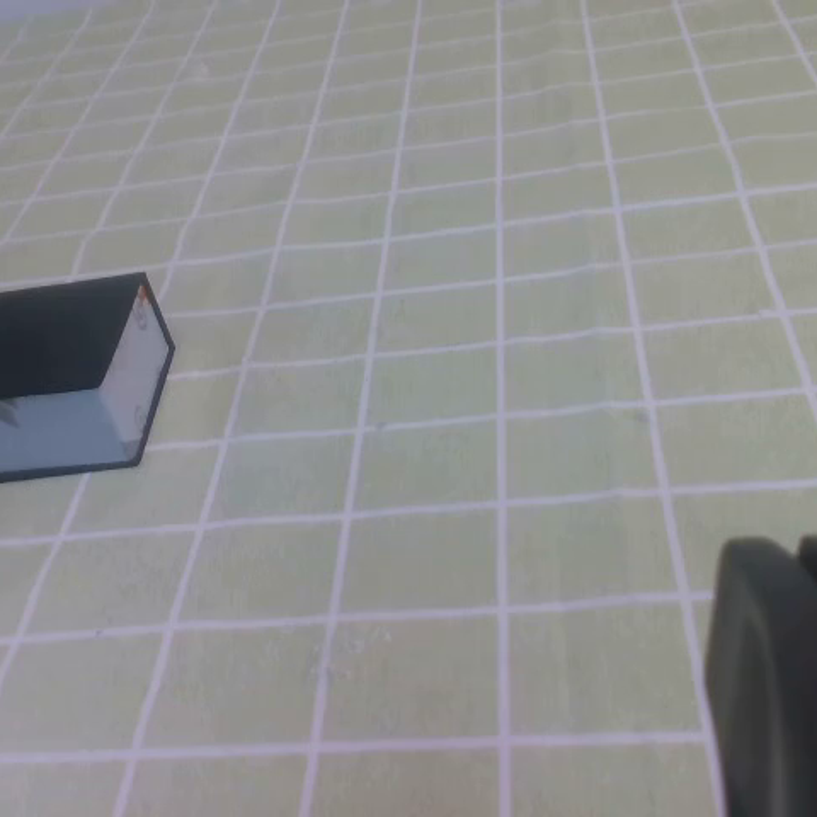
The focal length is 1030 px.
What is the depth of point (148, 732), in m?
0.285
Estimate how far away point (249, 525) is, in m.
0.339
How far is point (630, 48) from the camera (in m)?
0.581
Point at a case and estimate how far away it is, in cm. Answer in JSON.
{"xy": [12, 383], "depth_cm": 34.4}
